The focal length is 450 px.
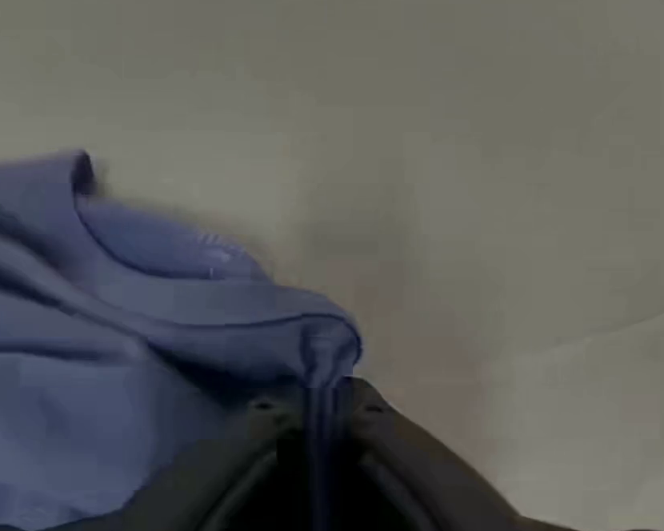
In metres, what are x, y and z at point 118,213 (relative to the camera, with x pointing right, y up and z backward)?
(-0.090, 0.019, -0.177)

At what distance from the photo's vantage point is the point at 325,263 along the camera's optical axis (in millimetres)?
179

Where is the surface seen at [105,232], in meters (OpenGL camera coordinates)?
(-0.096, 0.011, -0.178)

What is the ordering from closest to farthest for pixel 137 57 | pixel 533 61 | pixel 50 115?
pixel 50 115 → pixel 137 57 → pixel 533 61

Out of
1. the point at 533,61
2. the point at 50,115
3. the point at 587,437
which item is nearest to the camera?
the point at 587,437

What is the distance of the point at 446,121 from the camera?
0.224 metres

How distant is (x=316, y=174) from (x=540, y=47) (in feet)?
0.671

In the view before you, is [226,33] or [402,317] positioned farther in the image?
[226,33]

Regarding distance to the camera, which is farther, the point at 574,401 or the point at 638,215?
the point at 638,215

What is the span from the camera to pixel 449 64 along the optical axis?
250mm

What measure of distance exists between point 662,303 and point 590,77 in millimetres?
170

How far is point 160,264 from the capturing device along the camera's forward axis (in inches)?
6.97

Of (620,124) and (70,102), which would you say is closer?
(70,102)

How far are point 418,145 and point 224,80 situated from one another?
10.9 centimetres

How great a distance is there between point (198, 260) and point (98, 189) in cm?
5.8

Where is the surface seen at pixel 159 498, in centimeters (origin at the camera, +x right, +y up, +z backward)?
(-2.7, -3.9, -6.6)

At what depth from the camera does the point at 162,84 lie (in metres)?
0.219

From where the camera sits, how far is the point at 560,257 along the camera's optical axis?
191 millimetres

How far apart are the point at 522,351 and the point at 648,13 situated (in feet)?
1.351

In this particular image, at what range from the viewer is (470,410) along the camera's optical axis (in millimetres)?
158

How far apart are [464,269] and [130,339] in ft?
0.445

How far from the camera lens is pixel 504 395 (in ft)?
0.528

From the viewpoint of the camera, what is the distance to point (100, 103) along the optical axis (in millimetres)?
208
